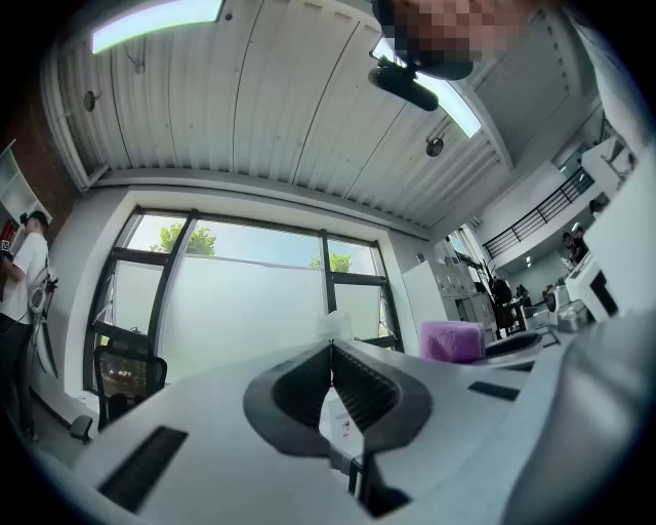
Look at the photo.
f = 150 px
How far away from the viewer does the spot at pixel <469, 311> sit? A rough figure will do. Roughly 1.4 m
Is the spot at pixel <441, 247> further away from the camera than the spot at pixel <281, 238>? Yes or no? Yes
depth of the spot at pixel <272, 227>
A rough figure will do. Roughly 1.9 m
Please compare the spot at pixel <412, 347> and the spot at pixel <434, 194> and say which is nearer to the camera. The spot at pixel <412, 347>
